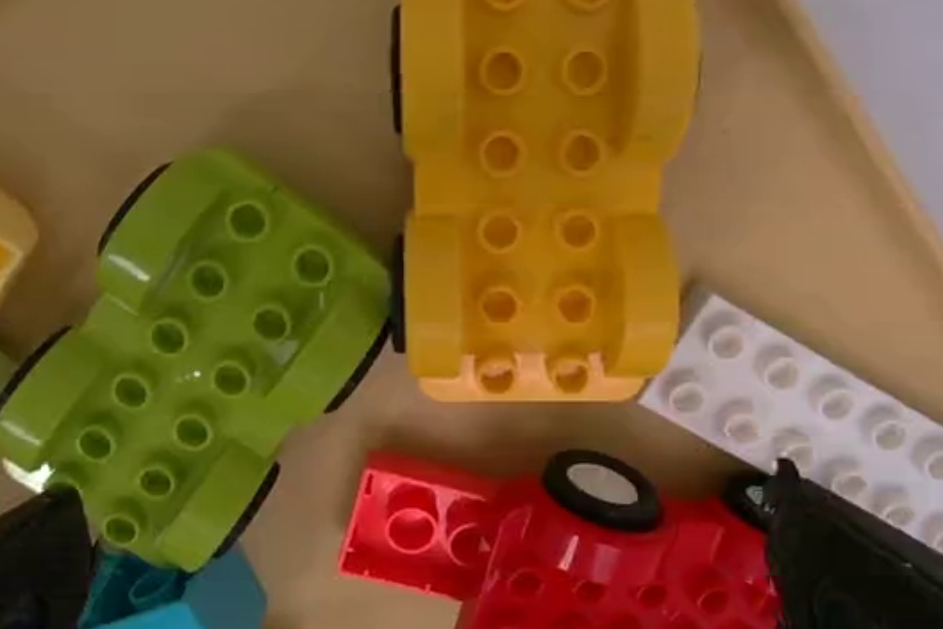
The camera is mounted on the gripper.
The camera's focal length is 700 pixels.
Operator: From the camera's view, a person staring at the white brick located at (822,411) hears 'look at the yellow car located at (543,172)'. Which way do they turn, right or left?
Robot: Left.
Operator: To push the white brick located at (822,411) out of the shot without it ever being centred, should the camera turn left or right?
Robot: Left.
Operator: If something is placed just right of the green car located at (200,352) in the picture, is it on the side of the green car located at (200,352) that faces the small red block located at (417,528)?
Robot: Yes.
Operator: To help someone find the red car located at (609,583), should I tell them to look right of the green car located at (200,352) in the image?
Robot: Yes.
Operator: Compared with the red car located at (609,583), does the white brick located at (822,411) have more room between it and the photo's bottom edge?
Robot: Yes.
Operator: If the screen darkens row by row starting at the bottom, which of the red car located at (609,583) or the green car located at (200,352) goes dark first?
Robot: The red car.
